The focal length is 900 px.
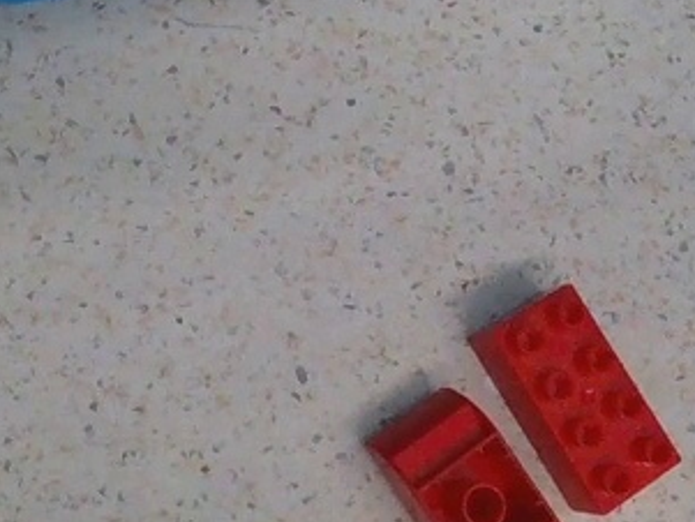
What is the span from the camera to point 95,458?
0.259 meters

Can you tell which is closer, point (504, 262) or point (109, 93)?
point (109, 93)

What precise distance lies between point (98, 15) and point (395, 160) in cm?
10.9

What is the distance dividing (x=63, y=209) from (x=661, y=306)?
0.655 feet

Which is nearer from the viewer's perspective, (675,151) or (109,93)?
(109,93)

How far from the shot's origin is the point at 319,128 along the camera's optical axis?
298 millimetres

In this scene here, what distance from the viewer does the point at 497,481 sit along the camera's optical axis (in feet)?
0.889

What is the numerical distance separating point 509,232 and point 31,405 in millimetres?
163

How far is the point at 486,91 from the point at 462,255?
58 mm

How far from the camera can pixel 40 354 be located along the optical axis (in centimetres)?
26.1

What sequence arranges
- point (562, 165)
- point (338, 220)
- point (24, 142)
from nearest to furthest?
1. point (24, 142)
2. point (338, 220)
3. point (562, 165)

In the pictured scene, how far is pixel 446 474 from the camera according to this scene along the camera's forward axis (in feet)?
0.880

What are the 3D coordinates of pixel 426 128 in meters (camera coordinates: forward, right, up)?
(0.307, 0.025, 0.044)

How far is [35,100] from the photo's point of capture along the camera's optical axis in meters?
0.275

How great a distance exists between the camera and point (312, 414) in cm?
27.9

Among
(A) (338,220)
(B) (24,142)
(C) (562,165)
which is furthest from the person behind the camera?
(C) (562,165)

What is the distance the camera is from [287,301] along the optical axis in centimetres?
28.4

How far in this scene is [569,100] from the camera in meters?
0.323

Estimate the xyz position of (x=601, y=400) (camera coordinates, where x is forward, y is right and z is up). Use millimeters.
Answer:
(283, 75, -42)

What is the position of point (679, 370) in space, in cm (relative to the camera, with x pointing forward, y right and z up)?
(31.4, 10.9, -3.6)

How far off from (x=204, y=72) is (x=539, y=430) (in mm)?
155

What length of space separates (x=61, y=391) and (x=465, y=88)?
0.167m
